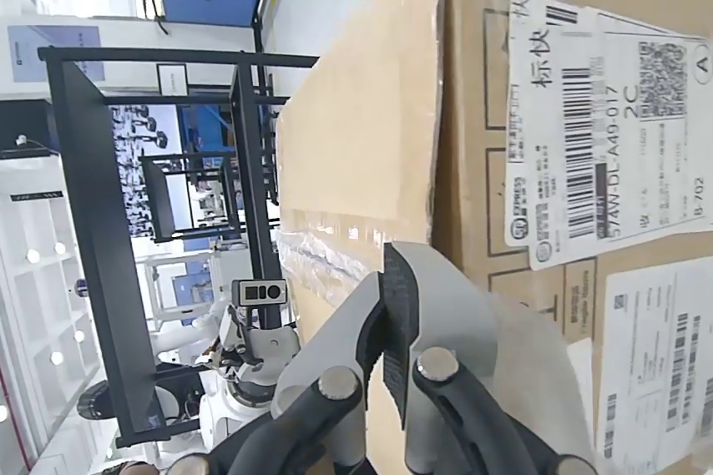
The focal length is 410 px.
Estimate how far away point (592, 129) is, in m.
0.129
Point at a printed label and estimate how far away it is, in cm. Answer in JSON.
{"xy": [625, 115], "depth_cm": 13.3}
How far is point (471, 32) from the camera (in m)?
0.107
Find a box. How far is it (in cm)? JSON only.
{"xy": [402, 133], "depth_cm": 13.4}
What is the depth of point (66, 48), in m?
0.662
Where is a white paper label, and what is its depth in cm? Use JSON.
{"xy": [670, 317], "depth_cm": 16.4}
